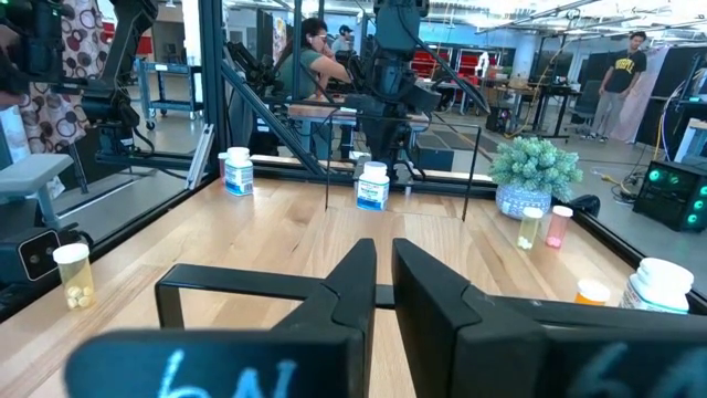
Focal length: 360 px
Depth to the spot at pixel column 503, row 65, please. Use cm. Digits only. 421.8
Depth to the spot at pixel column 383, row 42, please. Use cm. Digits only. 50.0
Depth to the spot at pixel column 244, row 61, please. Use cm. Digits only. 210.4
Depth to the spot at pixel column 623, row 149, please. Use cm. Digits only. 408.0
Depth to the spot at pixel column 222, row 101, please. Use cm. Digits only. 76.1
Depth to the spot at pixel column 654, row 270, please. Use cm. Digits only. 33.7
